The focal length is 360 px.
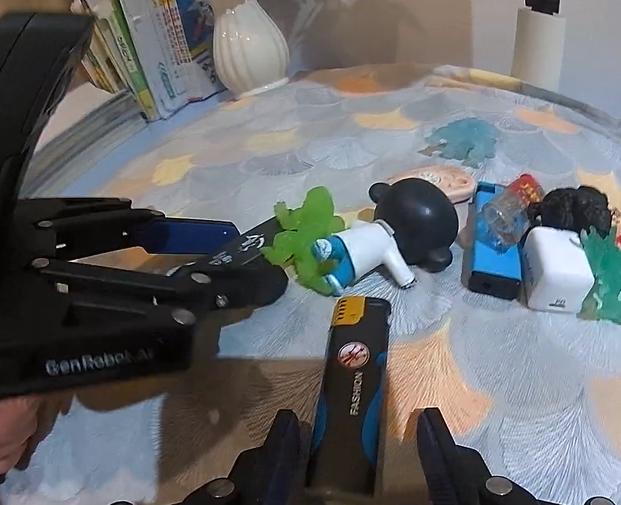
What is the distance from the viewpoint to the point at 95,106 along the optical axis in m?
0.42

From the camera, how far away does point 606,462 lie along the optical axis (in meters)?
0.08

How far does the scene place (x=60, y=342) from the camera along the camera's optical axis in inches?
2.86

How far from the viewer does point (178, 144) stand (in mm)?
334

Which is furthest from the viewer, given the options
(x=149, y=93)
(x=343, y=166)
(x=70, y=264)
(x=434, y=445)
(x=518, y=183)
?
(x=149, y=93)

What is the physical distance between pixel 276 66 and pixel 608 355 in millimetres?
437

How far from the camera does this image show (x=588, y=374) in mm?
106

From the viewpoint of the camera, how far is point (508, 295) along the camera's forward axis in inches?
5.50

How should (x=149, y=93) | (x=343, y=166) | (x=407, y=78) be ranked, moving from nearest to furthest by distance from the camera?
(x=343, y=166) → (x=407, y=78) → (x=149, y=93)

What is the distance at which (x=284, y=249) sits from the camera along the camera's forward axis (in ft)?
0.54

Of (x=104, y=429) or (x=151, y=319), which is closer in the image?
(x=151, y=319)

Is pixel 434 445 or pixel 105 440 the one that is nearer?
pixel 434 445

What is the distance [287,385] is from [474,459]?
0.08 metres

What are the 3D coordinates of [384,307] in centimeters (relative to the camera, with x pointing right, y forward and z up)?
(3.0, 14.1, -2.2)

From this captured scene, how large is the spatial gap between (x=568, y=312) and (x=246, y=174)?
22.1 centimetres

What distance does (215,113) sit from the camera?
1.253ft

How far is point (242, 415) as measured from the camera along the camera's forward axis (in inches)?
4.92

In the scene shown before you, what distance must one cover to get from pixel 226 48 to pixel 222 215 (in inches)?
11.01

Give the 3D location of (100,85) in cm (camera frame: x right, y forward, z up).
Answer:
(-37.4, 50.2, 31.6)

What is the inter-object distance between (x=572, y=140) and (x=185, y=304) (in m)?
0.29

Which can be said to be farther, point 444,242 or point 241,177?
point 241,177

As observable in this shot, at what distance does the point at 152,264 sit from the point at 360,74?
30.8 centimetres

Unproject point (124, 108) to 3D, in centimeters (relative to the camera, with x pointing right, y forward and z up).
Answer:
(-28.0, 45.2, 22.9)
